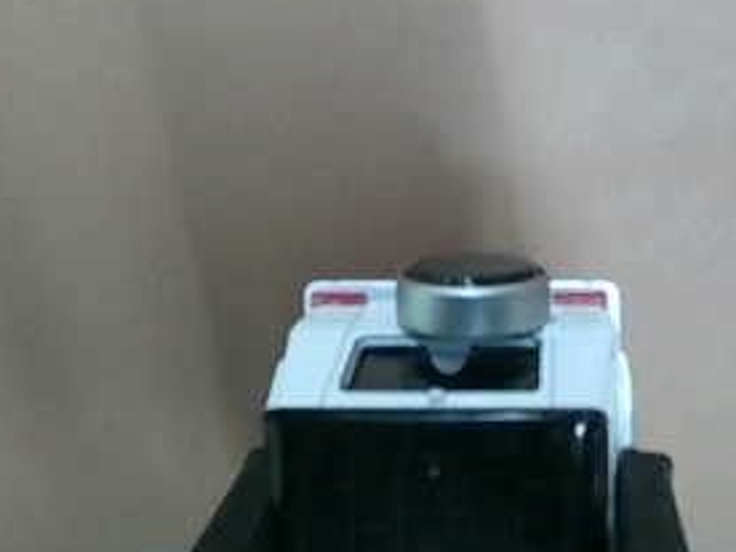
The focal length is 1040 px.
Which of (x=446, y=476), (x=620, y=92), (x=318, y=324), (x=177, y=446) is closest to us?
(x=446, y=476)

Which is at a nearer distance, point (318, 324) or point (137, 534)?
point (318, 324)

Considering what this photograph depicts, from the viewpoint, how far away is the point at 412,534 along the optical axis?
14.0cm

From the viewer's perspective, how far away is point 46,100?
222mm

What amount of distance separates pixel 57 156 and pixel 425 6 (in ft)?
0.270

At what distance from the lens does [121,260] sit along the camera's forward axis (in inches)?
8.99

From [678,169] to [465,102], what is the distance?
0.158 ft

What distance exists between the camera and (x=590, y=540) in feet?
0.452

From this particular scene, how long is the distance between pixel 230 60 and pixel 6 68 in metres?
0.046

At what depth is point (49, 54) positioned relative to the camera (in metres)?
0.220

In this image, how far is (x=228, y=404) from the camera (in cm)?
23.3

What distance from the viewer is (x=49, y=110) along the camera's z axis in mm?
223

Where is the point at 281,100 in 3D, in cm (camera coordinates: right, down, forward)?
(-1.8, -3.7, 21.8)

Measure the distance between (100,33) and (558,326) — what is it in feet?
0.393

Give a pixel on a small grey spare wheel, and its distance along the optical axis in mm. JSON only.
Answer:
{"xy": [476, 292], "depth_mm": 145}

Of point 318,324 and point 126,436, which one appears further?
point 126,436

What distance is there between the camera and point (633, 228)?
0.218m

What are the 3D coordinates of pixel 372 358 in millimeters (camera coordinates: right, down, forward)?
(1, 11, 152)
